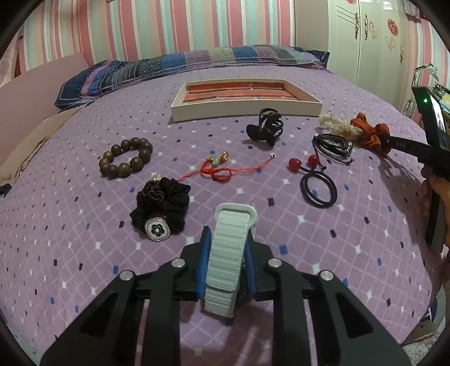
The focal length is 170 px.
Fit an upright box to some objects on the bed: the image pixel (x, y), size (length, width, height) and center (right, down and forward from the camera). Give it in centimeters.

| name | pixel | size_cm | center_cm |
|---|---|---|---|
| black flower scrunchie | [166, 198] | [5.9, 4.5, 3.2] | [-6.3, 2.2, 15.7] |

